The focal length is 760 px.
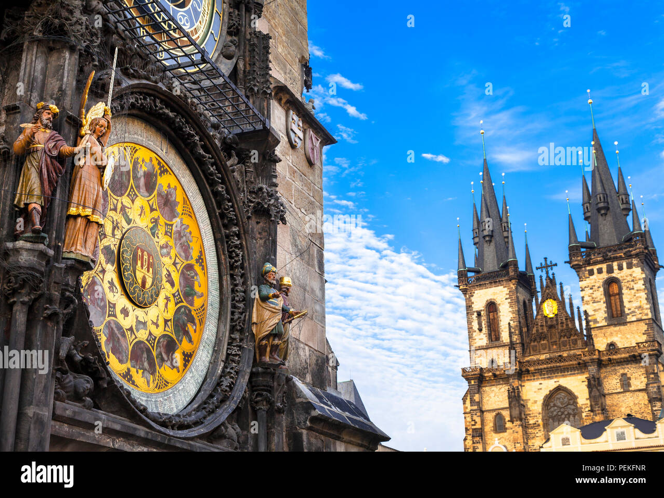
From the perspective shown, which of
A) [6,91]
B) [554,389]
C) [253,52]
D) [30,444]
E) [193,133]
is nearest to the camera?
[30,444]

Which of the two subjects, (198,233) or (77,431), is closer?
(77,431)

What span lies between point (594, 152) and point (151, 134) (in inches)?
3097

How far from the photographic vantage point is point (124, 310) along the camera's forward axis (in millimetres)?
5686

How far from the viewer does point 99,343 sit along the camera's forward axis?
525 cm

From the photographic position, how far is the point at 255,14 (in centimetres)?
844

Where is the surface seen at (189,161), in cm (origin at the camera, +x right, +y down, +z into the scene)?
(-127, -77, 672)

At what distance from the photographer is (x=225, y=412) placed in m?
6.27

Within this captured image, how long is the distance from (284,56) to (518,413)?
62.7 m

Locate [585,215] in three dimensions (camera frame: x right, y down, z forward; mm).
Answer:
(24923, -3308, 74645)

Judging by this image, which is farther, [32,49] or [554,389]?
[554,389]

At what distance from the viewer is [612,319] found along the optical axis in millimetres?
68457

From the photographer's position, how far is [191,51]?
7.04 m

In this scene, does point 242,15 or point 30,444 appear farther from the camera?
point 242,15

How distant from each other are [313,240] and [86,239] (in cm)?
515

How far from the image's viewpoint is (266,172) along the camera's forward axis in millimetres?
7794

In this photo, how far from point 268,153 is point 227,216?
1.06 meters

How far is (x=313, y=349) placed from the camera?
356 inches

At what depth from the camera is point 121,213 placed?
585cm

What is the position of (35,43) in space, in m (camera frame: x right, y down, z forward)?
(-1.98, -1.37, 5.06)

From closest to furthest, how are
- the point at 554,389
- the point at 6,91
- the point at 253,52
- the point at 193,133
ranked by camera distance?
the point at 6,91, the point at 193,133, the point at 253,52, the point at 554,389

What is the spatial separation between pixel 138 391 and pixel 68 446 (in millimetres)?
946
